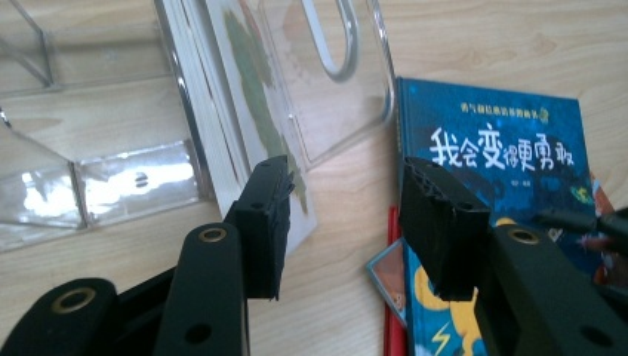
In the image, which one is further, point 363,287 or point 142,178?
point 363,287

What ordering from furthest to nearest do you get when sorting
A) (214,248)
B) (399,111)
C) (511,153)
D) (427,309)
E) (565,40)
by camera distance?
(565,40) → (511,153) → (399,111) → (427,309) → (214,248)

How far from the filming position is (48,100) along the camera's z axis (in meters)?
0.220

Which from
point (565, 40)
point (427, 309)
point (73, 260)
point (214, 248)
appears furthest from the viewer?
point (565, 40)

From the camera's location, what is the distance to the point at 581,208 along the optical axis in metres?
0.314

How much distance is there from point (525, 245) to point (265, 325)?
213 millimetres

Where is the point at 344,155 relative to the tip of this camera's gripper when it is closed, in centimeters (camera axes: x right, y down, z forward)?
(1.6, -2.2, 16.7)

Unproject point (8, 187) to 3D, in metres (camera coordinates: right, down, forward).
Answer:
(-0.198, 0.006, 0.206)

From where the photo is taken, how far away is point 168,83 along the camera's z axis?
0.245 metres

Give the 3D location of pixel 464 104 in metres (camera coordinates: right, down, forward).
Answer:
(0.136, -0.066, 0.289)

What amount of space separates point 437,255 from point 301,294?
187 mm

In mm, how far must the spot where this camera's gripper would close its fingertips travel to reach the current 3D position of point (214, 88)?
64

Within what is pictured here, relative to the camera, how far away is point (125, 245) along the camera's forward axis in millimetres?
221

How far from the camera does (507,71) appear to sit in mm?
351

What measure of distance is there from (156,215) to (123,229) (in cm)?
2.2

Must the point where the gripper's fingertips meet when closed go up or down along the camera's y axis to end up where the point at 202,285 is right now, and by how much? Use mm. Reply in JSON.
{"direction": "down", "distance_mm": 17}

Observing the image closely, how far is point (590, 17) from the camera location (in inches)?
16.00

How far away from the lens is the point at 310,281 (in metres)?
0.254

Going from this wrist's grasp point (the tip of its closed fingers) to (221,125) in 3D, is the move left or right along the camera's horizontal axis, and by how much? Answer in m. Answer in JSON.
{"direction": "left", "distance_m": 0.046}

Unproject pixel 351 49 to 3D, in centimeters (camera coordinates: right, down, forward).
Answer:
(1.8, -6.0, 14.9)

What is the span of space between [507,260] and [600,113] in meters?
0.455

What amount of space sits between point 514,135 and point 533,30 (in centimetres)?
16.6

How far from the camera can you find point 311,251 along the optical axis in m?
0.258

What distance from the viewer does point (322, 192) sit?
268mm

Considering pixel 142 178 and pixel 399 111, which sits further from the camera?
pixel 399 111

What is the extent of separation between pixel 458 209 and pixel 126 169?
0.745ft
